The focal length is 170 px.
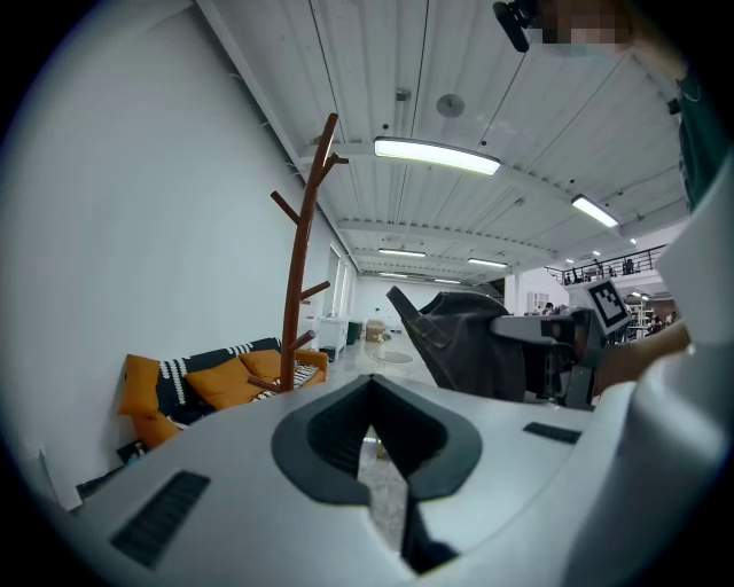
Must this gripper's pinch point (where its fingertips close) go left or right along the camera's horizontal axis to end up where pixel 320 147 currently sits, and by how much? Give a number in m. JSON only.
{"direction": "left", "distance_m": 0.138}

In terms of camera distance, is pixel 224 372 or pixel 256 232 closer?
pixel 224 372

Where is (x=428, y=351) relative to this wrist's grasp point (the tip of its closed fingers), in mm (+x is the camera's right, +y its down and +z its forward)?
(60, 13, 75)

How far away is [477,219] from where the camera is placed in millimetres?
2600

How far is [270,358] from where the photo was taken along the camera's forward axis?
57.09 inches

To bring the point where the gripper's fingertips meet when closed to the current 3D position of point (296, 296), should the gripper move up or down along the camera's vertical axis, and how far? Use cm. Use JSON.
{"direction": "up", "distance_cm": 4.7}

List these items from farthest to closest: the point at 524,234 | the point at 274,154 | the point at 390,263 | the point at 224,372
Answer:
the point at 390,263
the point at 524,234
the point at 274,154
the point at 224,372

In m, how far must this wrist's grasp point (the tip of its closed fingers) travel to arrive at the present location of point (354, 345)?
4.170

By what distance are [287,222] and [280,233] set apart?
0.618 ft

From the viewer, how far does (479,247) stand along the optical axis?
11.498ft

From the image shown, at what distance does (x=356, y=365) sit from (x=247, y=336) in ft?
6.681

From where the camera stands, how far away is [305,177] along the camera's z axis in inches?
72.08

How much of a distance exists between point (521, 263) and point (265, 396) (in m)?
5.702

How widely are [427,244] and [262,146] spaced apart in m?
3.547

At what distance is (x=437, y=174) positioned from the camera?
1.811 meters

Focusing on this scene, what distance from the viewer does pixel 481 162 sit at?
112.2cm

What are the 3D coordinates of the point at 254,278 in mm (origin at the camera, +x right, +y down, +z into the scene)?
(-1077, -144, 1456)

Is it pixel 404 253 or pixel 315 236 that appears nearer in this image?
pixel 315 236

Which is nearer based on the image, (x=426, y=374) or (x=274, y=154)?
(x=274, y=154)

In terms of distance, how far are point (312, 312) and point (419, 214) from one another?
94.33 inches

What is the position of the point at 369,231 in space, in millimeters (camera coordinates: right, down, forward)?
(30, -1230, 3289)

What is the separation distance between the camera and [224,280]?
1114 mm

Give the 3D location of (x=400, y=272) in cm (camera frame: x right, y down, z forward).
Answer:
(90.6, -58.8, 475.0)

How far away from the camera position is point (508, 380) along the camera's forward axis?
16.5cm

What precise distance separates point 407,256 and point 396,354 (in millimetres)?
2832

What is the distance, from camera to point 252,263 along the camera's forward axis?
1.412 metres

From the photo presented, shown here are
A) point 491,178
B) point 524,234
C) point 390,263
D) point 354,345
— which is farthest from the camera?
point 390,263
